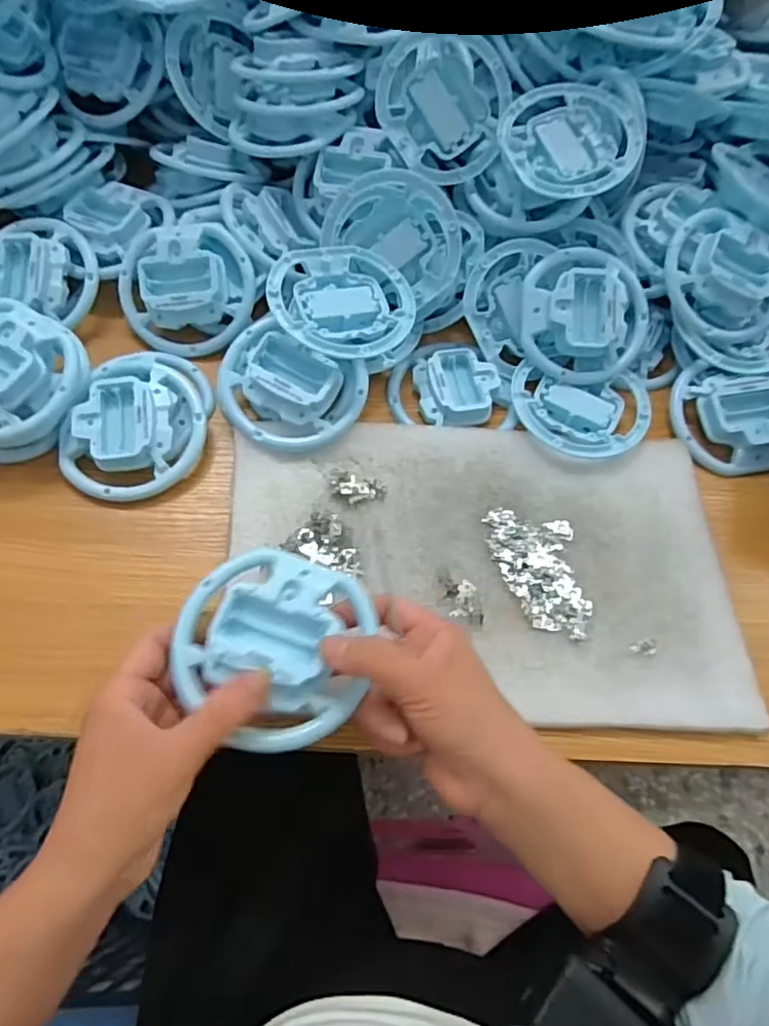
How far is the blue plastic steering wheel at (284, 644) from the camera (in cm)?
31.1
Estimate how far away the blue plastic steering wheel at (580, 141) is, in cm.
46.7
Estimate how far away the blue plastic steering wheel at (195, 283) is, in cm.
47.7
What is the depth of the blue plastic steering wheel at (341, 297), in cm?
44.5
